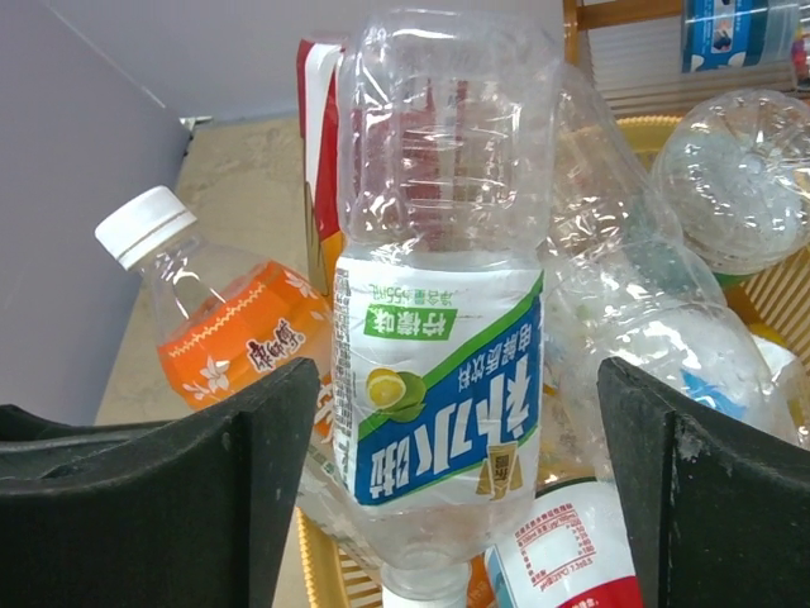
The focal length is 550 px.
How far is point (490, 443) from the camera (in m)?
0.157
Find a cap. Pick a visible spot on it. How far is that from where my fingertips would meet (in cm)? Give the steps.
Where the fingertips would meet: at (457, 369), depth: about 15.0 cm
Cap: at (152, 215), depth: about 19.0 cm
Ahead = object depth - fingertip depth = 19.0 - 15.0 = 4.0 cm
Right of the fingertips: about -10.7 cm
Down from the fingertips: about -4.9 cm
Straight-line distance = sqrt(ahead^2 + right^2 + down^2) = sqrt(4.0^2 + (-10.7)^2 + (-4.9)^2) = 12.4 cm
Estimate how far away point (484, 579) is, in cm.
19.6
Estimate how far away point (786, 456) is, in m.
0.083
